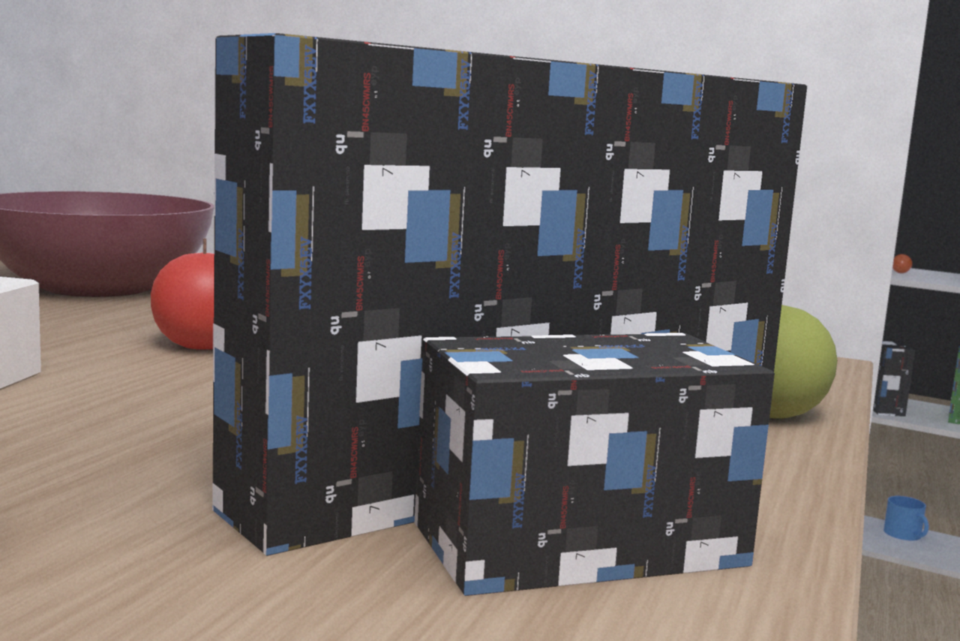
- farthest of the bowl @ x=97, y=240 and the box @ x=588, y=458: bowl
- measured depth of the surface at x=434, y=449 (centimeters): 40.0
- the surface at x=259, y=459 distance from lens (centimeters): 38.8
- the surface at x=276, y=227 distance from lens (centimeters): 36.7
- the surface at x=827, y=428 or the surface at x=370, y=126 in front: surface at x=370, y=126
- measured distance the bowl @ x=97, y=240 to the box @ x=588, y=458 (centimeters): 54.8
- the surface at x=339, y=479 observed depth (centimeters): 40.3
